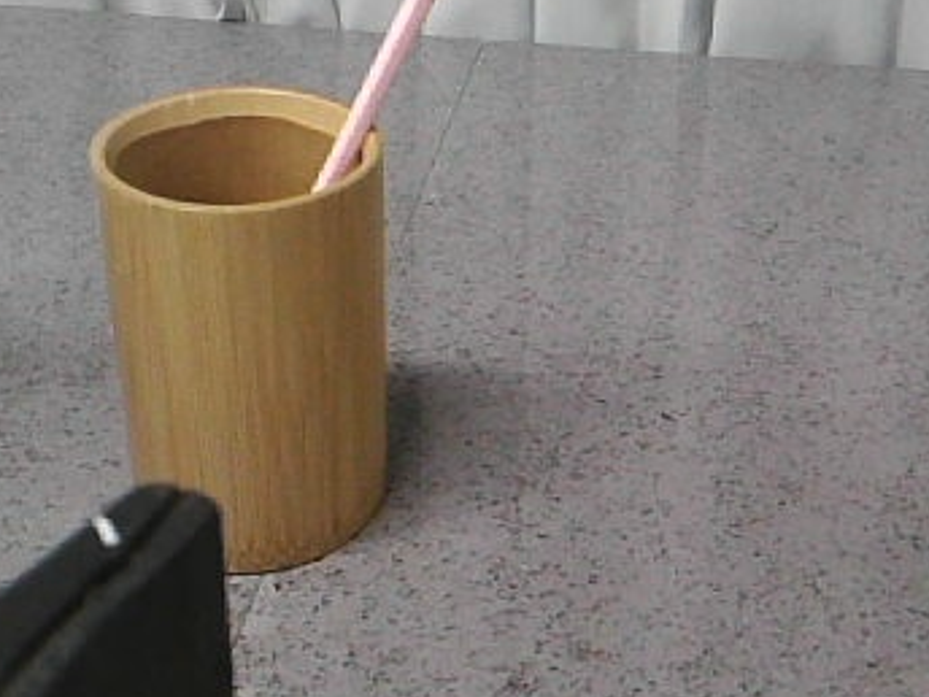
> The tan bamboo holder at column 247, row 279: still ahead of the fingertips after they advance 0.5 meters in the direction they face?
No.
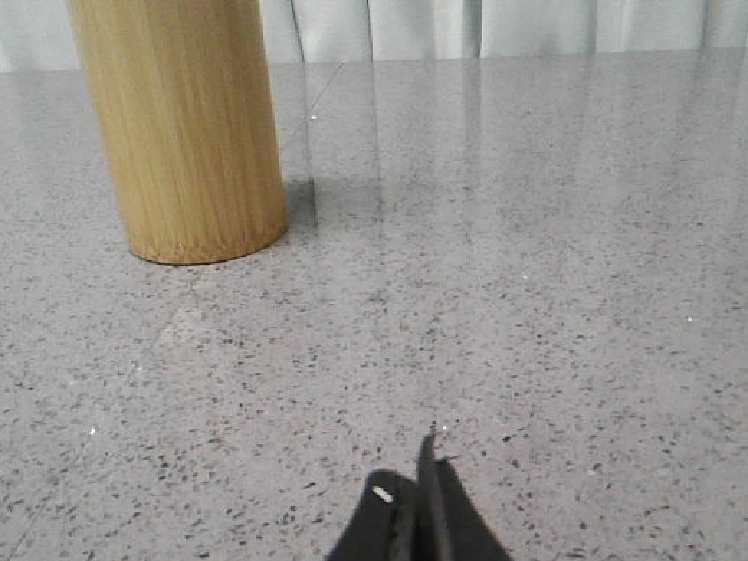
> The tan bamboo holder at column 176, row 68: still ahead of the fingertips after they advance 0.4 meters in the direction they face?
No.
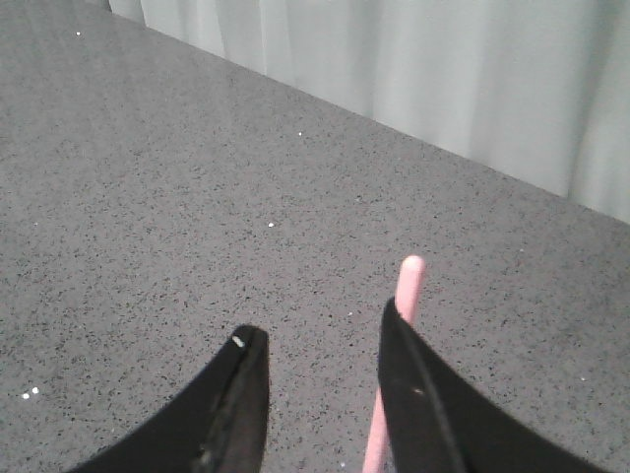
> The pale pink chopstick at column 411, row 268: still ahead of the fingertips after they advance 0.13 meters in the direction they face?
No.
